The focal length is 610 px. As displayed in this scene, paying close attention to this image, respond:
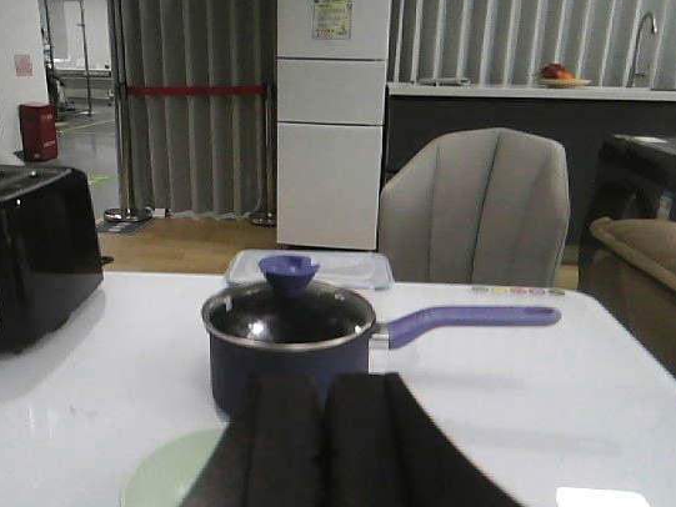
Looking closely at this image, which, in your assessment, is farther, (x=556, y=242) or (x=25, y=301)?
(x=556, y=242)

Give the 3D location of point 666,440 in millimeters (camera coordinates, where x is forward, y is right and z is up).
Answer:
(588, 303, -173)

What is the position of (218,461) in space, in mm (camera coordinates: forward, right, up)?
(89, -17, -30)

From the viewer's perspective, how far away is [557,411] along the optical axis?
62.8 centimetres

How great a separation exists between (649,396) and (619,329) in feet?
0.571

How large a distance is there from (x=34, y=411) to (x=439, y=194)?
123.3 cm

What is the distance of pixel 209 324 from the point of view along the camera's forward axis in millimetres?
573

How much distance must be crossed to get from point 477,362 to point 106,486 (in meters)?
0.422

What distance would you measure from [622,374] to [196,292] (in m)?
0.554

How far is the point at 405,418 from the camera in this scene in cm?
10.3

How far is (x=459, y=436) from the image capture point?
579 mm

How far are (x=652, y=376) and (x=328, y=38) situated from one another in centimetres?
277.4

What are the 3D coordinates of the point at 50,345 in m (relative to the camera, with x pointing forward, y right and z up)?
(0.713, -0.338, -0.108)

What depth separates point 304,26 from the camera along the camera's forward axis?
3.151 m

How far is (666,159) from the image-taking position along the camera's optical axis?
73.01 inches

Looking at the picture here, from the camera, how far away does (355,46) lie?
3.156 meters

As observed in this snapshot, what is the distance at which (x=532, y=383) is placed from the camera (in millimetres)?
679

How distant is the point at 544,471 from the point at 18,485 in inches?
17.02

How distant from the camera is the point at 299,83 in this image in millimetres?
3246

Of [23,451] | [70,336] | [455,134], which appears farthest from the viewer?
[455,134]

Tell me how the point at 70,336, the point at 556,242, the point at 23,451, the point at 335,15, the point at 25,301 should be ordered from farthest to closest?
the point at 335,15
the point at 556,242
the point at 70,336
the point at 25,301
the point at 23,451

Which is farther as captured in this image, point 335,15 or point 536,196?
point 335,15

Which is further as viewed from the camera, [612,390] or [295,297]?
[612,390]
